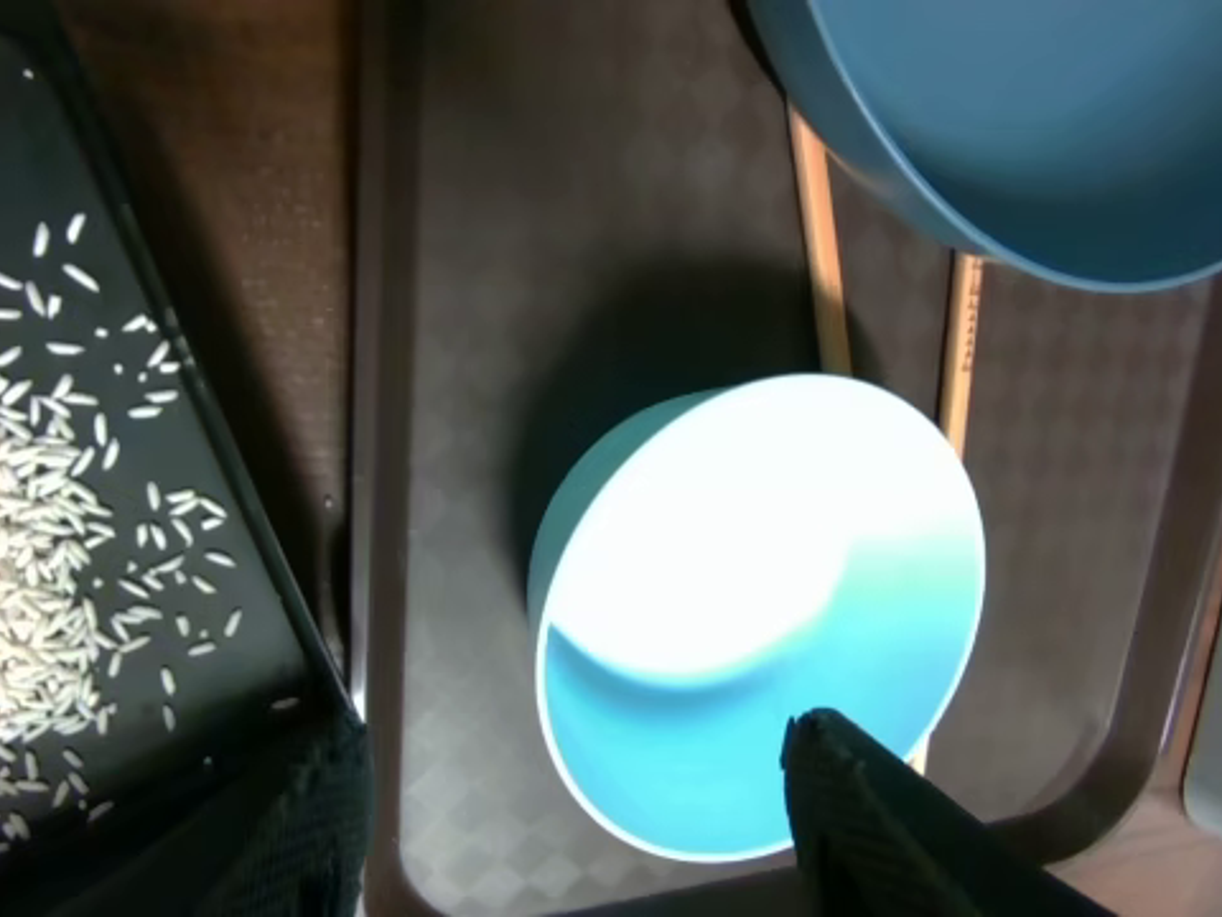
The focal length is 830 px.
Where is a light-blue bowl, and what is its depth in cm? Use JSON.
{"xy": [757, 569], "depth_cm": 23.8}
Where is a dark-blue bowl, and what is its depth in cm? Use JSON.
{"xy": [1103, 138], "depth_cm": 23.2}
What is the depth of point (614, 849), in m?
0.248
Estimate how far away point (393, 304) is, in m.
0.190
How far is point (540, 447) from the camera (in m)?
0.211
